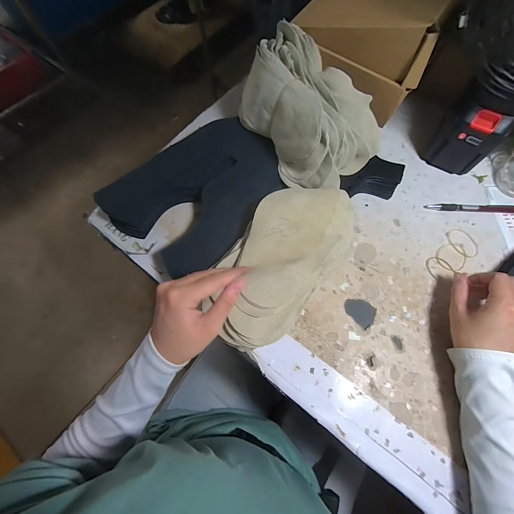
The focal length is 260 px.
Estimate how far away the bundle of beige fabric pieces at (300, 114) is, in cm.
37.8
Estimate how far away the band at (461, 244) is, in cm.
39.4
